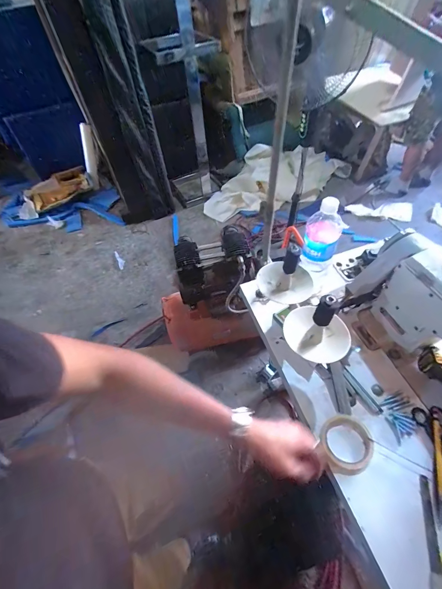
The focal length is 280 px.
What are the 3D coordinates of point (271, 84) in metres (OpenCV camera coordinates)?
(0.375, -1.568, 2.080)

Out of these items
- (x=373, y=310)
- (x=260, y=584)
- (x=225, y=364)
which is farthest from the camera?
(x=225, y=364)

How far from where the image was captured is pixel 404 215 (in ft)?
6.63

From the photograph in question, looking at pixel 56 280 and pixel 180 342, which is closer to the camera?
pixel 180 342

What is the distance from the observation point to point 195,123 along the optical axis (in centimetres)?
239.0

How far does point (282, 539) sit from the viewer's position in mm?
1028

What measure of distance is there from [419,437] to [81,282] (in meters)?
1.97

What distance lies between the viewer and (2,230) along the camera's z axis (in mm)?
2274

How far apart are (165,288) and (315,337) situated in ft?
4.45

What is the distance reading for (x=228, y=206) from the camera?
87.19 inches

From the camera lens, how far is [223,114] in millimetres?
2344

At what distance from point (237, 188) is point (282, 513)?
85.38 inches

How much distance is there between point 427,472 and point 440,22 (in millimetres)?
2253

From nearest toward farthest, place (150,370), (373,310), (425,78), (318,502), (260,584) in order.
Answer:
(150,370), (373,310), (260,584), (318,502), (425,78)

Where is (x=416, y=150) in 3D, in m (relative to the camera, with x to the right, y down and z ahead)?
(1.373, -1.010, 1.956)

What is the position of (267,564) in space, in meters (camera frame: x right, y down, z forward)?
(0.162, 0.952, 0.985)

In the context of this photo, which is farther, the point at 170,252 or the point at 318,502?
the point at 170,252

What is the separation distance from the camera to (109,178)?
241.3 centimetres

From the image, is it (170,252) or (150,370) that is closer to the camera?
(150,370)

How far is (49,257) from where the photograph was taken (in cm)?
209.9

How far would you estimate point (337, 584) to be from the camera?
924 mm

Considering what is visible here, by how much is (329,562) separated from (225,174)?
242.0 cm

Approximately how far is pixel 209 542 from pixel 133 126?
2126mm
